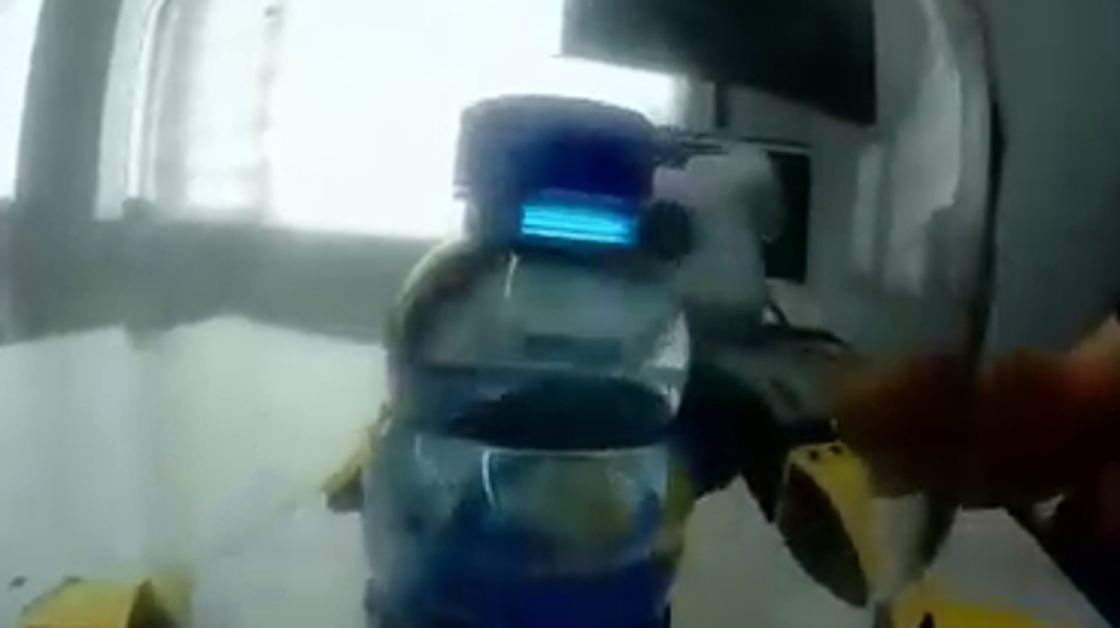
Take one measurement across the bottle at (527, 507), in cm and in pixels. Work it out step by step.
Actual size ≈ 5.5 cm
Edge pixels: (364, 496), (670, 517)
Size in the image = sqrt((670 - 364)^2 + (517 - 496)^2) = 307 px
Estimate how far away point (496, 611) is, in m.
0.102
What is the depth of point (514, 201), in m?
0.110
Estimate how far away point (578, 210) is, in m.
0.110
